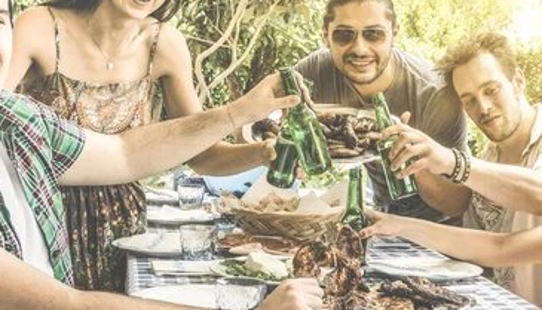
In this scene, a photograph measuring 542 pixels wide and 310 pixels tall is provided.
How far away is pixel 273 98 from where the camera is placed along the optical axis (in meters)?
2.17

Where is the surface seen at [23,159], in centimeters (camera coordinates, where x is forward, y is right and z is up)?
(176, -48, -1)

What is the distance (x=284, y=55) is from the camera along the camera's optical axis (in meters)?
7.14

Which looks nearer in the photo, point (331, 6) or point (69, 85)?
point (69, 85)

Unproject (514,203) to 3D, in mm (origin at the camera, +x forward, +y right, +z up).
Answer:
(2444, 676, -137)

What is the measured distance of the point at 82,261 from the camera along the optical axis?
2.35 m

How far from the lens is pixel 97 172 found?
86.3 inches

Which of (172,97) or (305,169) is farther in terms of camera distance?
(172,97)

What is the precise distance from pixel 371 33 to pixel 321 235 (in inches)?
34.6

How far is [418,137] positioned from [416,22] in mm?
10326

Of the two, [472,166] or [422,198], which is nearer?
[472,166]

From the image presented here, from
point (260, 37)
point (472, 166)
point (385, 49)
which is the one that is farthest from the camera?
point (260, 37)

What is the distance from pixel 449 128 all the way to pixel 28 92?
141cm

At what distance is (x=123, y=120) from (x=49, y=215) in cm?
73

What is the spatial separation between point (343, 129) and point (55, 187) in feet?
2.09

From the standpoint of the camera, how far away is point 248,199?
249 centimetres

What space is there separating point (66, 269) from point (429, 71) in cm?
173

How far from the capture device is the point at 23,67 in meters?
2.42

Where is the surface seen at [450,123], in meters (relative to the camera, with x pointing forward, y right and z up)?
(3.05, 0.62, 0.11)

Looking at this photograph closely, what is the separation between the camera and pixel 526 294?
105 inches

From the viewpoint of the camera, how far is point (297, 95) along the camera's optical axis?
6.85ft

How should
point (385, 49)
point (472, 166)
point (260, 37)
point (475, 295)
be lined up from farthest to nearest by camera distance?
point (260, 37)
point (385, 49)
point (472, 166)
point (475, 295)

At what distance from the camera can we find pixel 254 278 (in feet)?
6.24
